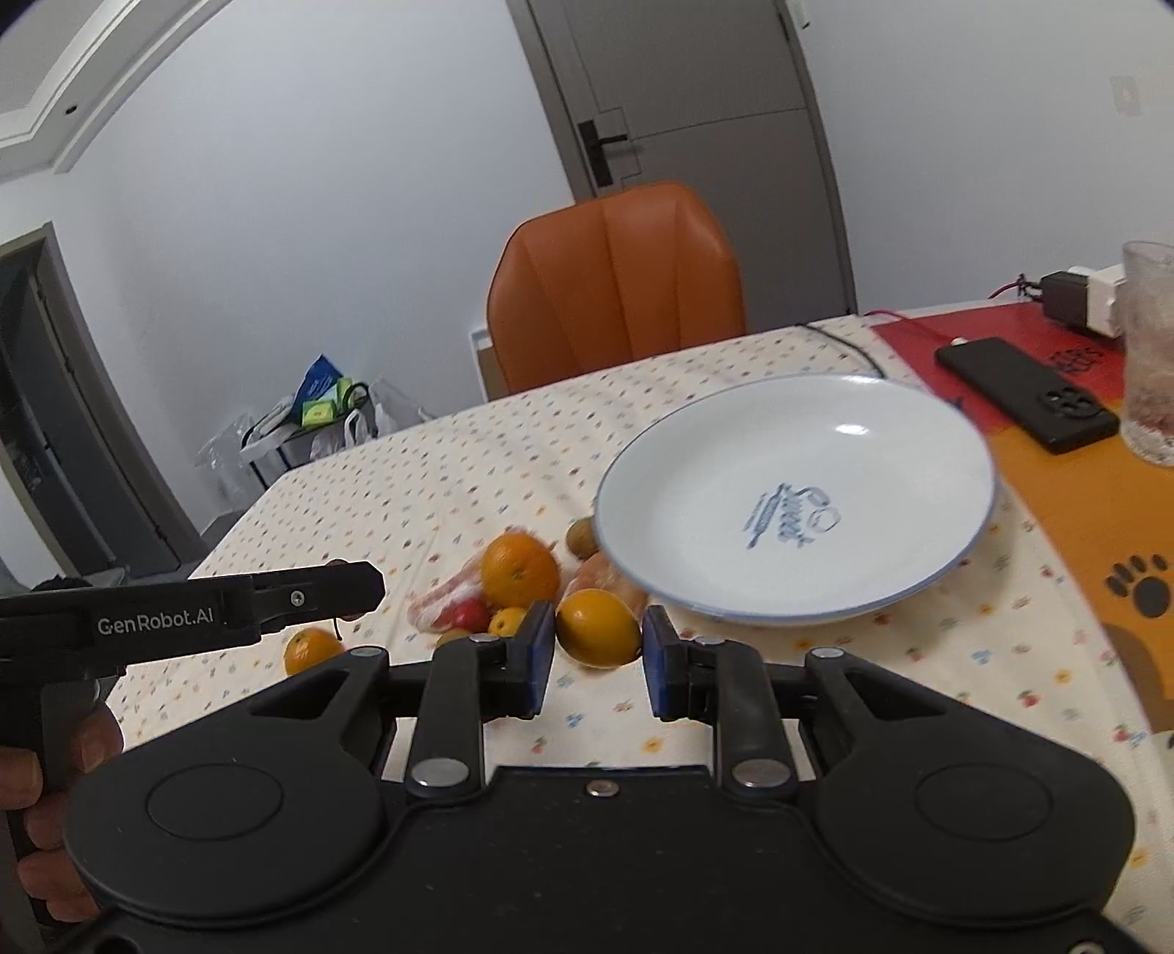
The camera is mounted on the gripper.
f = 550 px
<question>Going sideways from the right border of the picture to the black phone near (1065,419), would the path cross the orange near (519,571)'s horizontal position?</question>
<answer>no</answer>
<question>Which way would you flick the orange near (519,571), right or left from the camera's view, to shrink its gap to the black phone near (1065,419)?</question>
<answer>right</answer>
<question>Would a line sliding down from the top of the photo reach the orange near (519,571) before the black phone near (1065,419)?</question>
<answer>no</answer>
